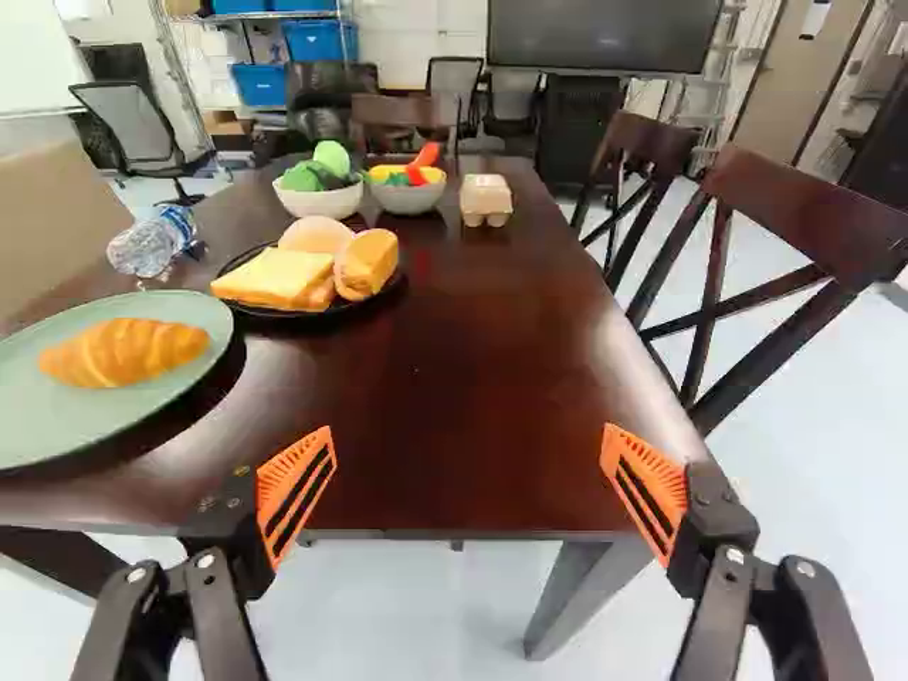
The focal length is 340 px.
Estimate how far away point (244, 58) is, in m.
3.087
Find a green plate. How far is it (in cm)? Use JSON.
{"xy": [84, 427], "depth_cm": 27.5}
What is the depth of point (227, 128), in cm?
332.8
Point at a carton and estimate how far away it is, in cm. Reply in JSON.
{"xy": [488, 199], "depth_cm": 62.0}
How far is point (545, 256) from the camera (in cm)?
55.4
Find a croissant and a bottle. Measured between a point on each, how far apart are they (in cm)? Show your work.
Croissant: pixel (124, 353), depth ≈ 31.0 cm
Bottle: pixel (153, 241), depth ≈ 46.6 cm
Gap in the image plane ≈ 19.8 cm
Depth gap = 46.6 - 31.0 = 15.6 cm
Total distance = √(gap in the image plane² + depth gap²) = √(19.8² + 15.6²) = 25.2 cm
